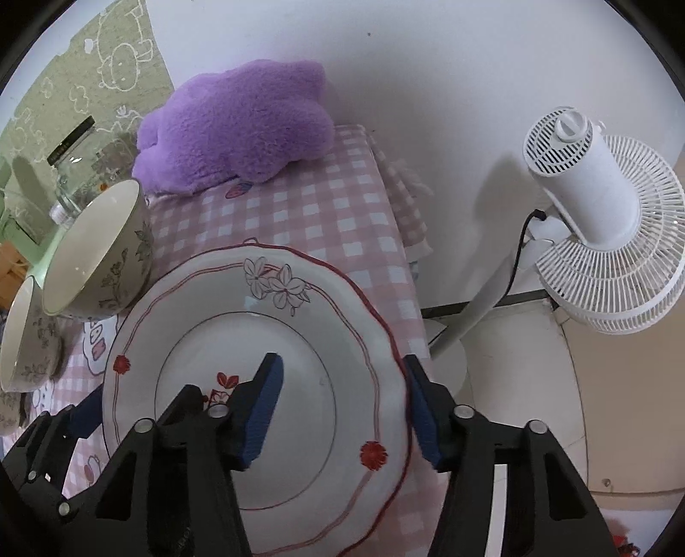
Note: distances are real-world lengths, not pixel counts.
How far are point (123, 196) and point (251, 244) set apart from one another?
124mm

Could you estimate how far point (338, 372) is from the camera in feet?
0.41

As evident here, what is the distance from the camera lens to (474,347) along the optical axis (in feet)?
2.80

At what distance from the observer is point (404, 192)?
1.076ft

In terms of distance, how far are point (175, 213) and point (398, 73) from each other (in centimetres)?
29.2

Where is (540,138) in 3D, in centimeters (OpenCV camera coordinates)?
(20.8, -16.1, 17.7)

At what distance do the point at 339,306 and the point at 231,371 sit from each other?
7.4 cm

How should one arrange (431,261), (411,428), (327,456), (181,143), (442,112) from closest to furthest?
(411,428)
(327,456)
(181,143)
(442,112)
(431,261)

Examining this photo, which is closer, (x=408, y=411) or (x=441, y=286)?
(x=408, y=411)

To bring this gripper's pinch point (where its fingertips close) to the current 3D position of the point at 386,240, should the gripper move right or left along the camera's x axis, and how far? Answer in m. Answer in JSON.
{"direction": "right", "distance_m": 0.030}

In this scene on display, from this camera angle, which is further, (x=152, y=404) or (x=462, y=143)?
(x=462, y=143)

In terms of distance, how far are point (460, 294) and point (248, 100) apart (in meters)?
0.74

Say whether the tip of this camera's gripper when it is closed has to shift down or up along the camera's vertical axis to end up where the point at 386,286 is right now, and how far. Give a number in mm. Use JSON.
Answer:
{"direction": "up", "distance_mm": 41}

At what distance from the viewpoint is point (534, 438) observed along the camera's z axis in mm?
56

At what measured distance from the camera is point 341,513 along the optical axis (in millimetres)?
82

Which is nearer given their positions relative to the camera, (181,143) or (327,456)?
(327,456)

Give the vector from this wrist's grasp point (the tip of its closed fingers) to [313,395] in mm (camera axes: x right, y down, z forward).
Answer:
(-15, 18, 4)

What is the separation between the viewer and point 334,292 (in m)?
0.13

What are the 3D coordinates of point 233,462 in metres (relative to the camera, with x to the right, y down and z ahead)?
(-0.031, 0.049, 0.061)

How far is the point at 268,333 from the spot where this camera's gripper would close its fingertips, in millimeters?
48

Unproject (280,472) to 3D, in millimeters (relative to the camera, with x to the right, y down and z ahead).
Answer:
(-32, 94, 114)

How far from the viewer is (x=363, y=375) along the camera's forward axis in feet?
0.37

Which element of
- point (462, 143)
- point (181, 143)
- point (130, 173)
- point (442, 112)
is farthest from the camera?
point (462, 143)

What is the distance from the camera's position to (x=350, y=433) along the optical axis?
10.8 centimetres

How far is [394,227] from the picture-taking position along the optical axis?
7.31 inches

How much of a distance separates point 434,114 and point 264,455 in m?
0.39
